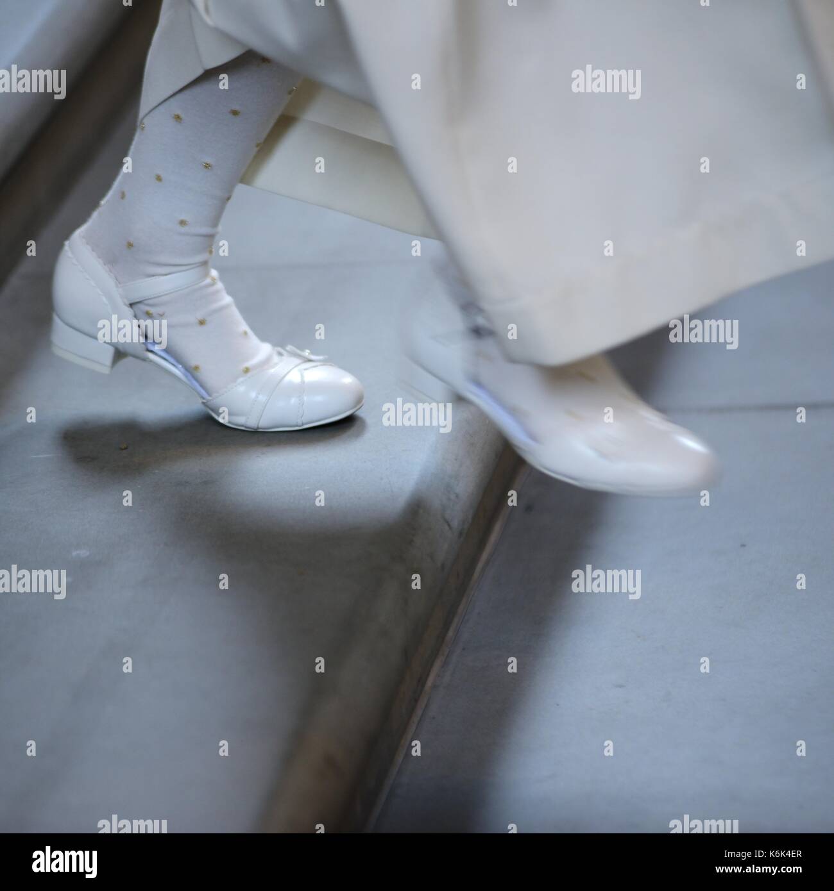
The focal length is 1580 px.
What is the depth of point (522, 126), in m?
0.867
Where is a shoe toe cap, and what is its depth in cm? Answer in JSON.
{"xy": [311, 399], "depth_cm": 112.6}
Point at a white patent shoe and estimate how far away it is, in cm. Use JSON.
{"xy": [242, 399], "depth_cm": 113.2}
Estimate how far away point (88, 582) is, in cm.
97.9
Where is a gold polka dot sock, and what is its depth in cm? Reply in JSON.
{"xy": [193, 210], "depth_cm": 106.4}
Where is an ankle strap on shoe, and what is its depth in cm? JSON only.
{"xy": [164, 283], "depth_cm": 110.9}
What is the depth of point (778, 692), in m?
0.946
